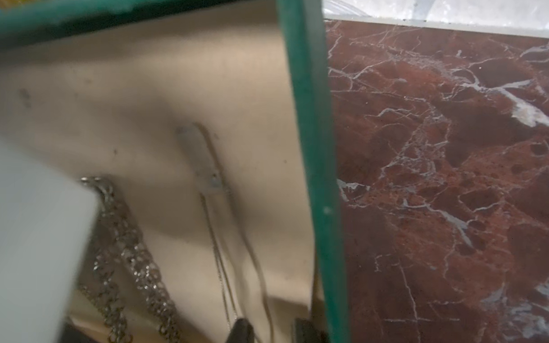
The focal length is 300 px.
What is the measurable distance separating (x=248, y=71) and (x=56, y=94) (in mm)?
56

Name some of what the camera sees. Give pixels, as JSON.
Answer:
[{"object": "hooked fine chain", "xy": [222, 269]}]

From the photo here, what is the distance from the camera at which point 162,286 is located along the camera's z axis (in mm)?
120

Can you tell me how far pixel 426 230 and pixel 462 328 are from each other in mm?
60

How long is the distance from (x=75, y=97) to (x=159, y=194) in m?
0.03

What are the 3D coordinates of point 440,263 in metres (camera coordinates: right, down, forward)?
(0.113, 0.058, 0.211)

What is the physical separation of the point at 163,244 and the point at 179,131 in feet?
0.15

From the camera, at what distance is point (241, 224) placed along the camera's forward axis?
9.0cm

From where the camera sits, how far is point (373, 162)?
26.5 centimetres

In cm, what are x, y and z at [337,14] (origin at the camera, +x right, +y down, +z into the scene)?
(9.0, -21.2, 43.1)

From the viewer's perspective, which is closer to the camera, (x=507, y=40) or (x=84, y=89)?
(x=84, y=89)

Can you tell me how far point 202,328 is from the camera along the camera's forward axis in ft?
0.42

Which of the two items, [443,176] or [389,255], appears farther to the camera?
[443,176]

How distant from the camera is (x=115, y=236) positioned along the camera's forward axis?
104 millimetres

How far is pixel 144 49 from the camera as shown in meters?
0.07

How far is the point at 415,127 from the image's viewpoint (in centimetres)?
27.5

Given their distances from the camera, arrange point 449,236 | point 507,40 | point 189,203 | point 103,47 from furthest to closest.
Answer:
point 507,40 → point 449,236 → point 189,203 → point 103,47

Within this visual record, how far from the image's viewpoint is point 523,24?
13.03 inches
